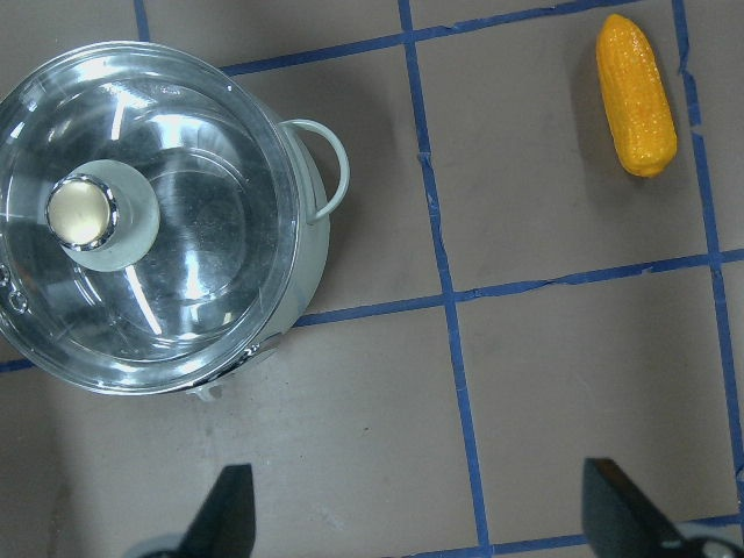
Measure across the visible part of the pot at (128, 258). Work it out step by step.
Actual span: about 23.5 cm
Opposite edges: (174, 50), (174, 390)
Span in pixels = 390 - 50 = 340 px
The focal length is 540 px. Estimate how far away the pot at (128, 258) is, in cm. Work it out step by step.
Distance from the camera = focal length * actual span / span in pixels = 540 * 23.5 / 340 = 37.3 cm
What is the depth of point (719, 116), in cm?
46.9
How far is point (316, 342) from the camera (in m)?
0.50
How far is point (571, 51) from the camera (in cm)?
47.4
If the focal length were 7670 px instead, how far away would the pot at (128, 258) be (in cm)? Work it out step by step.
Distance from the camera = focal length * actual span / span in pixels = 7670 * 23.5 / 340 = 530.1 cm
